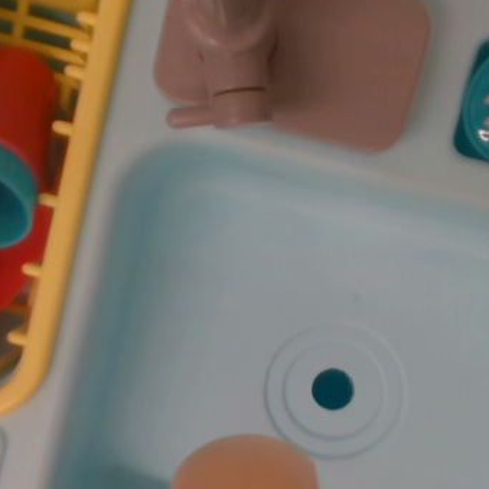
What does the drain at x=333, y=387 measure across?
Approx. 5.9 centimetres
Quick one: depth of the drain at x=333, y=387?
Approx. 37.7 centimetres
